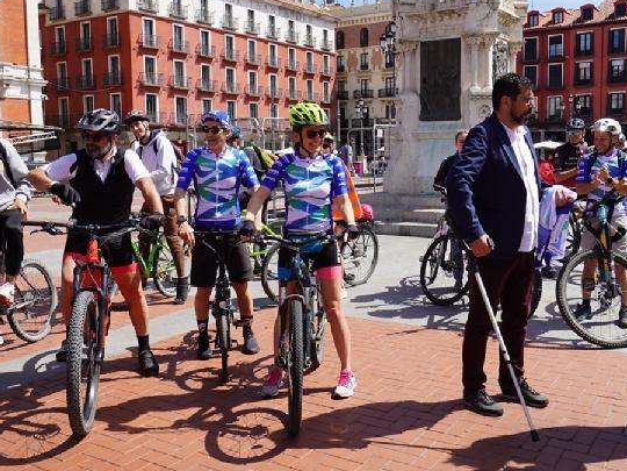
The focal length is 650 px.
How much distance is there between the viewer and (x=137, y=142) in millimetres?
8594

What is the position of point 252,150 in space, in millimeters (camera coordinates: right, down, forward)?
(-987, -1396, 10793)

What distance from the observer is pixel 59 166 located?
4.98 metres

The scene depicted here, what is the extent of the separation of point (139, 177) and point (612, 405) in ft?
12.2

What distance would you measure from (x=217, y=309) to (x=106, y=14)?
4714cm

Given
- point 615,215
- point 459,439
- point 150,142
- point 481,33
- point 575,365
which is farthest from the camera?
point 481,33

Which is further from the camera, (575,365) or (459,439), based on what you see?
(575,365)

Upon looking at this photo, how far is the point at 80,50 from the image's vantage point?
49208 mm

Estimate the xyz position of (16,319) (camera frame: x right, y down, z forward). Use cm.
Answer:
(-298, 84, 688)

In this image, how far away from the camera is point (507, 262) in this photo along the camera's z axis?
4255mm

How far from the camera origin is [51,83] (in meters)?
51.6

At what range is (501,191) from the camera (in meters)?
4.19

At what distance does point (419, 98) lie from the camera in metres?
13.5

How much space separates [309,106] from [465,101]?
29.0 ft

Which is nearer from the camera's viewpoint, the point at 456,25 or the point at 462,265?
the point at 462,265

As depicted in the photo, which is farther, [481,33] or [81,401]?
[481,33]

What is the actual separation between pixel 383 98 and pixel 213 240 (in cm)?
6119

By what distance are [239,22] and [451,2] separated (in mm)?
44468

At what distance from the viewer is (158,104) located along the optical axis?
160 feet

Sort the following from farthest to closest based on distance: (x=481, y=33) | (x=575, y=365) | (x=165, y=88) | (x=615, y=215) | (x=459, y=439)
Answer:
(x=165, y=88)
(x=481, y=33)
(x=615, y=215)
(x=575, y=365)
(x=459, y=439)

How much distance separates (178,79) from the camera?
49.9 m

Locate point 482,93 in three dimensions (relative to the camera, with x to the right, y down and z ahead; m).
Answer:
(3.33, -2.79, 12.61)

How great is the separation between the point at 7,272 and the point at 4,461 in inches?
97.1
